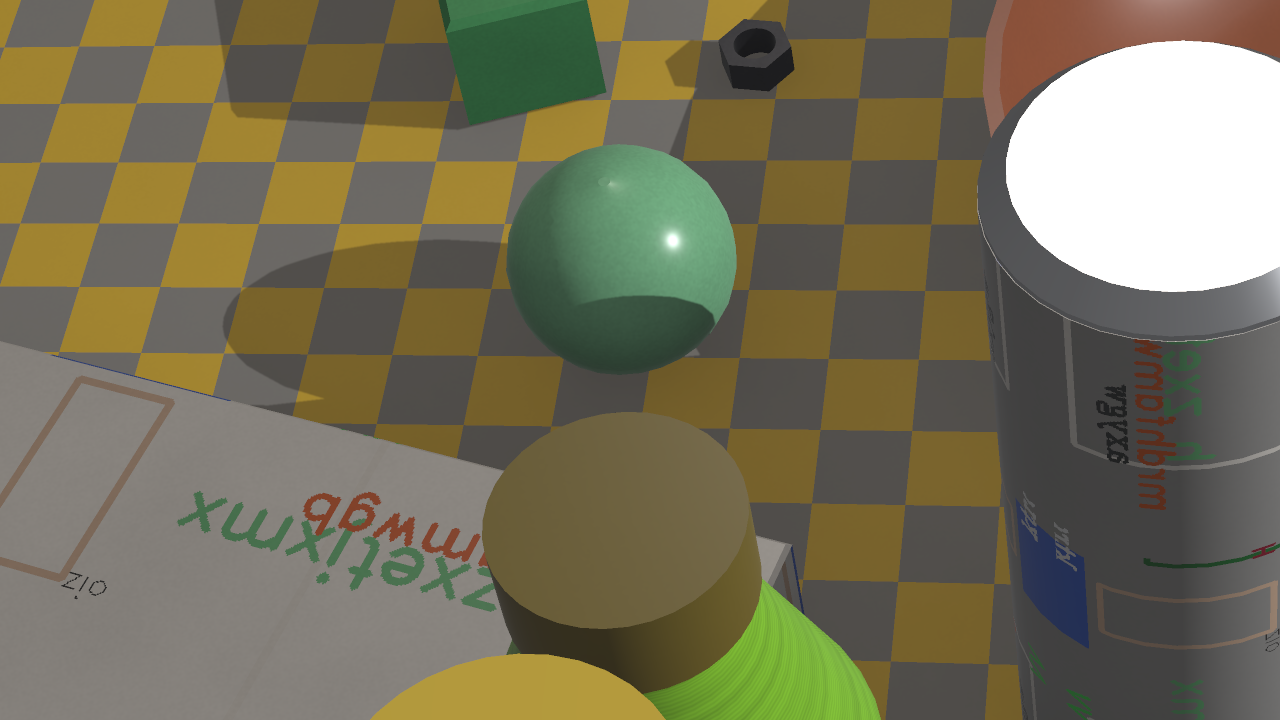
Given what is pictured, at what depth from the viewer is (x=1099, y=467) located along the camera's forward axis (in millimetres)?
431

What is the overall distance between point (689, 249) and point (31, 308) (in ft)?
0.459

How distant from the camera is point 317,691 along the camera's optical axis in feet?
1.687

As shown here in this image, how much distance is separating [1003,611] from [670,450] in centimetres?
19.3

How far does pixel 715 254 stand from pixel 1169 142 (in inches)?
6.00

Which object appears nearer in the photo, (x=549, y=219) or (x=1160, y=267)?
(x=1160, y=267)

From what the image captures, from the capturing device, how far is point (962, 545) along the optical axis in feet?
1.801

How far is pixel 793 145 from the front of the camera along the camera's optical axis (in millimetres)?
615

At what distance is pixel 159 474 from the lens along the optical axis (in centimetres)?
54.8

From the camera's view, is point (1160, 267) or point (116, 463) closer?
point (1160, 267)

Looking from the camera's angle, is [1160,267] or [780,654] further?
[1160,267]

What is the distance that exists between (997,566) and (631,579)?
20.7cm

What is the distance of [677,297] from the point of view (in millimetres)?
557

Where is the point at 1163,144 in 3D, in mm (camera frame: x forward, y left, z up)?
(421, -69, 28)

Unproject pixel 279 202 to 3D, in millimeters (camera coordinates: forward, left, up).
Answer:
(625, 71, 31)

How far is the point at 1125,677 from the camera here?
1.534 ft

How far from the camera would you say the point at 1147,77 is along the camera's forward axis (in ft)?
1.406
